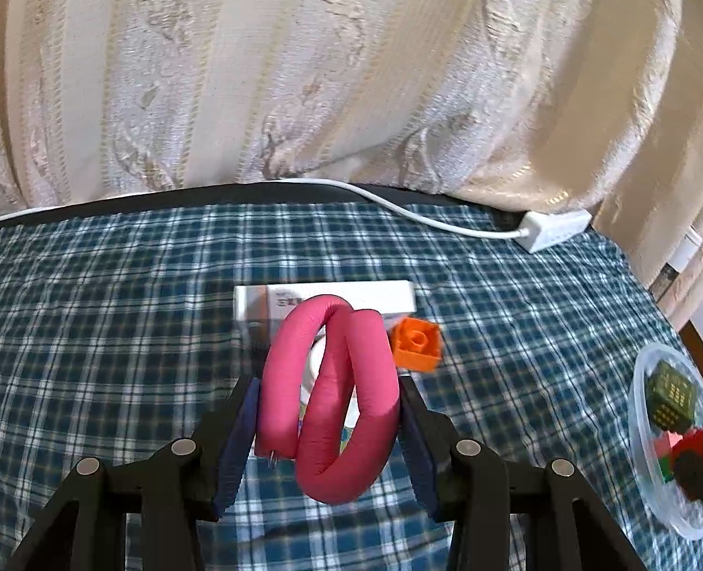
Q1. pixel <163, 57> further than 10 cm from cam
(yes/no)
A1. Yes

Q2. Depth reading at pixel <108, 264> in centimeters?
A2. 25.0 cm

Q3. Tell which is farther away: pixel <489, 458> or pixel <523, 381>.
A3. Pixel <523, 381>

